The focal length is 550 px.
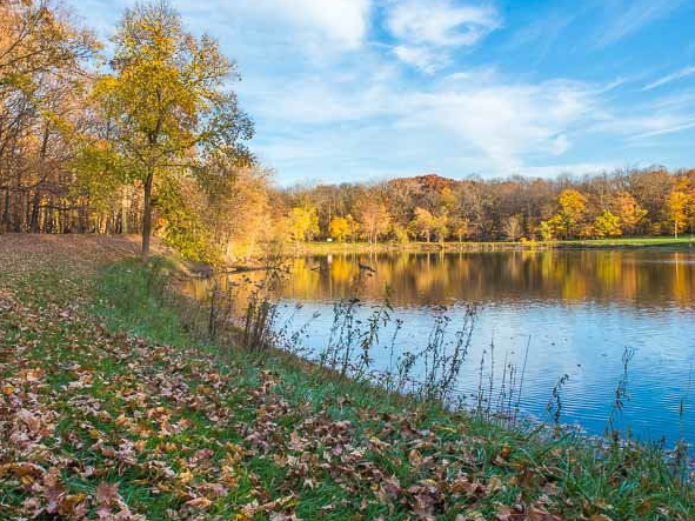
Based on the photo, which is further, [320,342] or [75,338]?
[320,342]

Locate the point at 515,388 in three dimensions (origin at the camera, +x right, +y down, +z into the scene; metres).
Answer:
(3.63, 2.79, 12.89)

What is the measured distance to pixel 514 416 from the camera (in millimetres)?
8944

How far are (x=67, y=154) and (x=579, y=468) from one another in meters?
39.5

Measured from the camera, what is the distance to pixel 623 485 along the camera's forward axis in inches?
222

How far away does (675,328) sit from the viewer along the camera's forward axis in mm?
19552

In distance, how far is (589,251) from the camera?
256ft

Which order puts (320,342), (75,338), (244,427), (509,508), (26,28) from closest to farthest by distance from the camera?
(509,508) < (244,427) < (75,338) < (320,342) < (26,28)

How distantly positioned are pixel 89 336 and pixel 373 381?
5.47m

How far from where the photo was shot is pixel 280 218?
6445 cm

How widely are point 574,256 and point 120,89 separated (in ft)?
188

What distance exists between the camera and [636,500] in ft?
17.1

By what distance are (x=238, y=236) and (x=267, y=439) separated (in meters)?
38.5

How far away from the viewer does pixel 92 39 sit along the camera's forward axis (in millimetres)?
27483

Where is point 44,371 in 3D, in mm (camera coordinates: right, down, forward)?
(-3685, 1337, 6441)

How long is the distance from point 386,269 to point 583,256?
27616mm

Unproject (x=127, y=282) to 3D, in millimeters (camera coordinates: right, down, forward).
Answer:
(-7002, 701, 16984)

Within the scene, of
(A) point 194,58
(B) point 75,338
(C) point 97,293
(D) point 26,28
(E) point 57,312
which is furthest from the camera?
(D) point 26,28

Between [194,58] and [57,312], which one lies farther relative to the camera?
[194,58]

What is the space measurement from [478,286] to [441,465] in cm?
2923

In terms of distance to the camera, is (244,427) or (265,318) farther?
(265,318)

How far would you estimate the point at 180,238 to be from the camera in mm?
24181

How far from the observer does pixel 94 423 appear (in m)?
5.21
